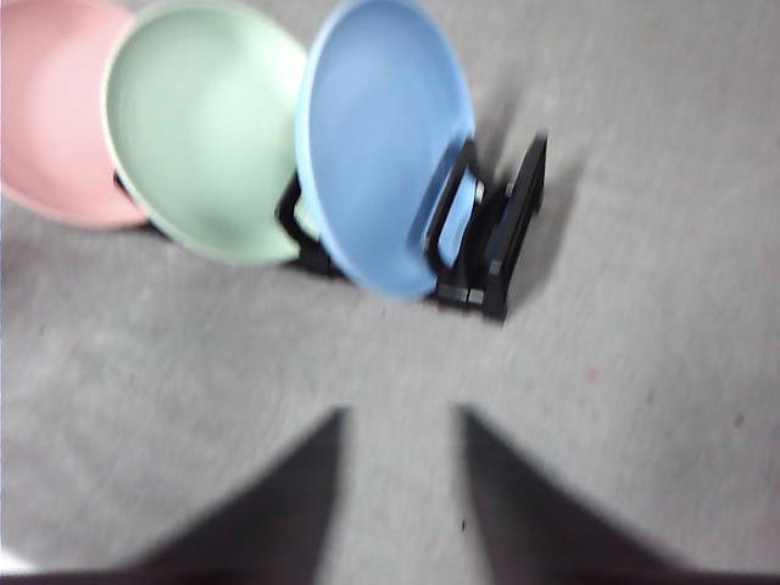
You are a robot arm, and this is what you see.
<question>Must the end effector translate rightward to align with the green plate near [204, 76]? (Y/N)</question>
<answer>N</answer>
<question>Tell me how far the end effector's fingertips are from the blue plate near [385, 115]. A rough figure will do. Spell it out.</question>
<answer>Thirty centimetres</answer>
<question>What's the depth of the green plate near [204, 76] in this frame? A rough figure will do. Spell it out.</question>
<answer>Forty-two centimetres</answer>
